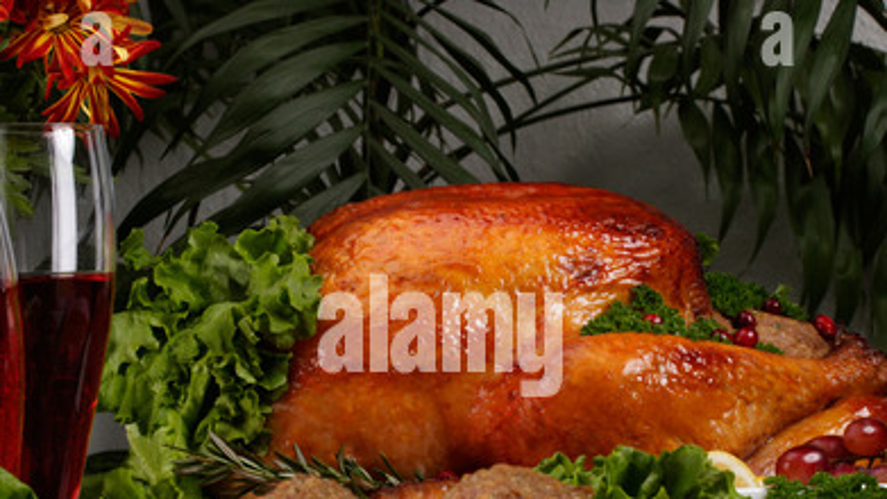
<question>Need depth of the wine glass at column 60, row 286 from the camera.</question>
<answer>854 millimetres.</answer>
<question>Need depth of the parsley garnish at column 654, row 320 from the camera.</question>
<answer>1264 millimetres.</answer>
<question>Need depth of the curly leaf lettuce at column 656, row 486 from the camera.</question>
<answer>909 millimetres.</answer>
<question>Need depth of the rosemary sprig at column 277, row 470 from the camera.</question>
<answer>1193 millimetres.</answer>
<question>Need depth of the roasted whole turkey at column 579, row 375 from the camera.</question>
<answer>1213 millimetres.</answer>
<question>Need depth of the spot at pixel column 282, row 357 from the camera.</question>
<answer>1229 millimetres.</answer>
